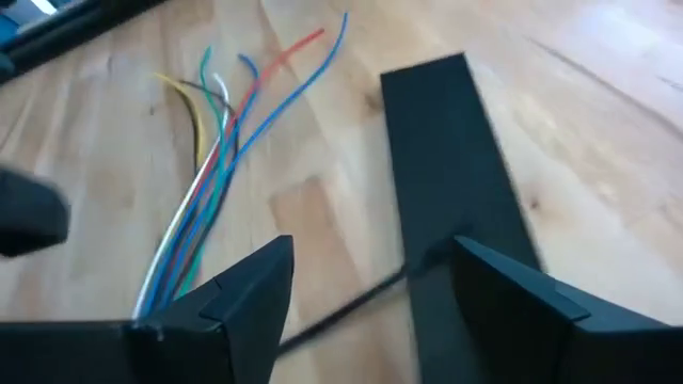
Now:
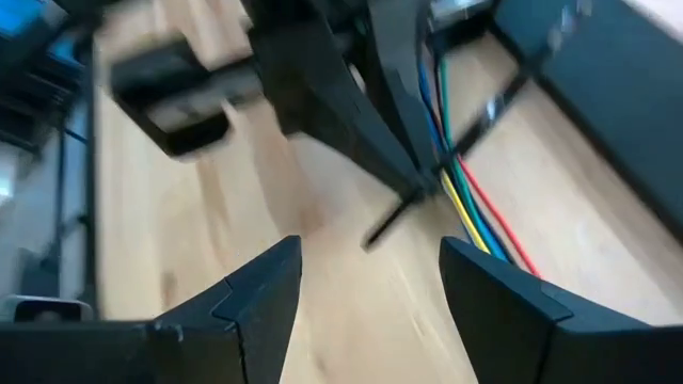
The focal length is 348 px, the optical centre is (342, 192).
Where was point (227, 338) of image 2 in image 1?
on the gripper
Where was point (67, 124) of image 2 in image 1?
out of view
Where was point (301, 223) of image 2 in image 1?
out of view
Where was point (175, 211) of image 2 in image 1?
out of view
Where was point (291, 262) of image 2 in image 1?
on the gripper
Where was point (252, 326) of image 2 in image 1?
on the gripper
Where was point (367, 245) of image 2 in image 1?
out of view
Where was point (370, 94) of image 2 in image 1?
out of view
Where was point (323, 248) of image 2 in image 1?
out of view
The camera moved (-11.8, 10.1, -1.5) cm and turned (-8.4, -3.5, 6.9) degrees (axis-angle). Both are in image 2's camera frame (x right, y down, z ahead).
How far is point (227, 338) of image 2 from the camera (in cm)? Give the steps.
In image 1: it moves with the camera, so can't triangulate
Estimated depth: about 5.1 cm
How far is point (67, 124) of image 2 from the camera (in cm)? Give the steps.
In image 1: out of view, so can't triangulate
Estimated depth: about 35.9 cm
